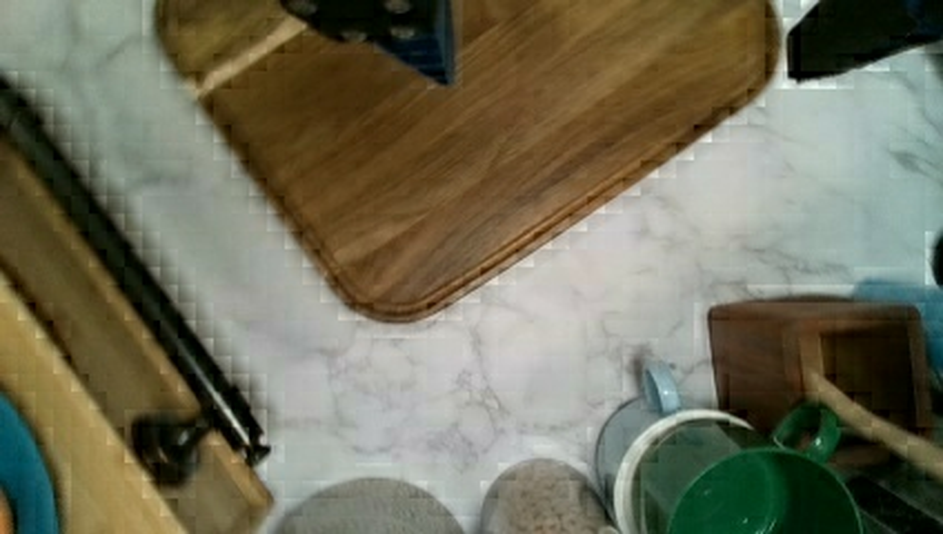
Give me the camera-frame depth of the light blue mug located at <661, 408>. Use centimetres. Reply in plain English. Roughly 46.1 centimeters from the viewpoint.
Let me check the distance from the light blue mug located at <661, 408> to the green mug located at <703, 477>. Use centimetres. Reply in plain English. Roughly 8.1 centimeters.
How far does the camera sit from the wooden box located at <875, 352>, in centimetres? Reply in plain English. The camera is 44.8 centimeters from the wooden box located at <875, 352>.
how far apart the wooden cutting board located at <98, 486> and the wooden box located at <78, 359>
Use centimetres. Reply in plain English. Roughly 7.6 centimeters in a straight line.
